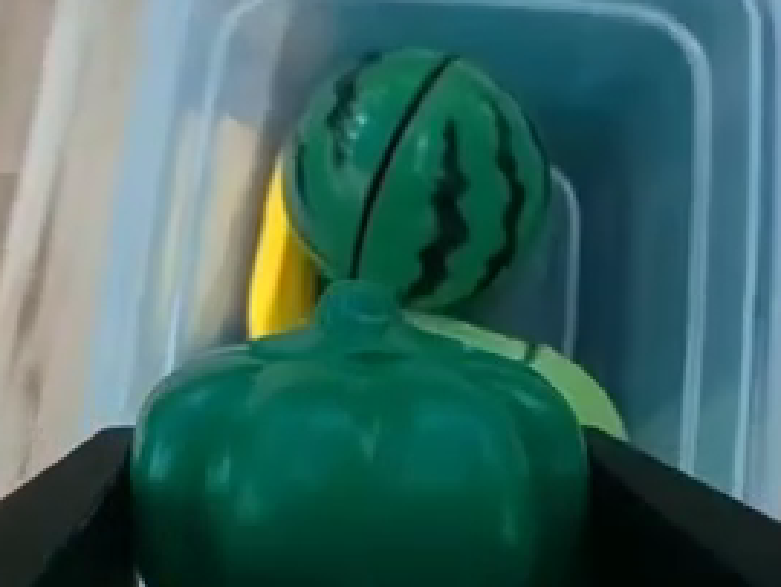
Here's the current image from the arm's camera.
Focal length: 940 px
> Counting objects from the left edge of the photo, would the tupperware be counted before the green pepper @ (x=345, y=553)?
no
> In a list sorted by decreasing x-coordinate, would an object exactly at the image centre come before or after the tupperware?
after
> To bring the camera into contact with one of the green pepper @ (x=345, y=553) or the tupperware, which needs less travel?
the green pepper
